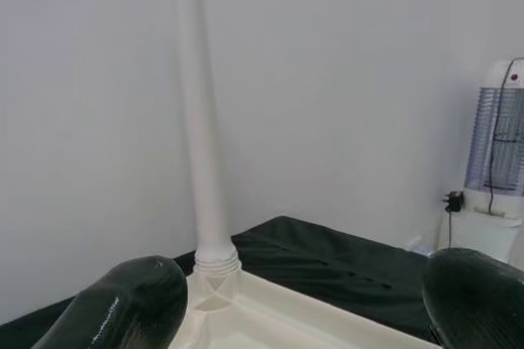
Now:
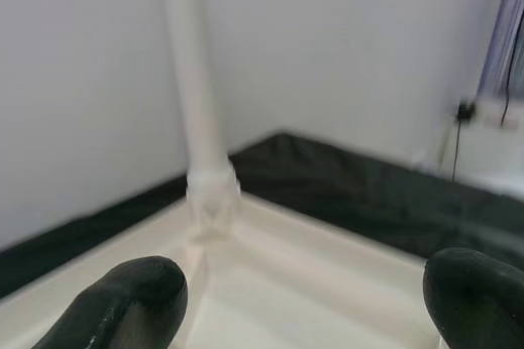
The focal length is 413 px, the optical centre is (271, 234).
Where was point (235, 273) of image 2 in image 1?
[232, 336]
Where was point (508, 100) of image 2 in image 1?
[492, 192]
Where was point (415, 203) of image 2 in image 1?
[397, 279]
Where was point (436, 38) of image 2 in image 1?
[423, 139]
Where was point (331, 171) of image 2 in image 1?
[324, 251]
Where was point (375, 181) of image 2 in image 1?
[362, 260]
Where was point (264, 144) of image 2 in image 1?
[265, 227]
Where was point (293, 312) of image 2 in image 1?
out of view
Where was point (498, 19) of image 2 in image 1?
[476, 124]
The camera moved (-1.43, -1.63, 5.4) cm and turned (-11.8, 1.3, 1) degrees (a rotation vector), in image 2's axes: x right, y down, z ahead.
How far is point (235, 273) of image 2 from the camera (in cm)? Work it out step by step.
Match in image 1: (232, 336)
Lens distortion: small
Corrected for the turn = (232, 336) rotated by (11.8, -1.3, -1) degrees = (225, 250)
Disparity in y = 250 - 273 = -23 px
Pixels from centre = 250 - 234 = 16 px
Depth = (focal length * move down - pixels from centre * move ahead) / disparity = (413 * (-1.63) - 16 * 5.4) / (-23) = (-673.19 - 86.4) / (-23) = -759.59 / (-23) = 33.0 cm
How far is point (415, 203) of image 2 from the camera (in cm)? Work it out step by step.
Match in image 1: (397, 279)
Lens distortion: small
Corrected for the turn = (397, 279) rotated by (11.8, -1.3, -1) degrees = (387, 192)
Disparity in x = 387 - 415 = -28 px
Pixels from centre = 387 - 271 = 116 px
Depth = (focal length * move right - pixels from centre * move ahead) / disparity = (413 * (-1.43) - 116 * 5.4) / (-28) = (-590.59 - 626.4) / (-28) = -1216.99 / (-28) = 43.5 cm
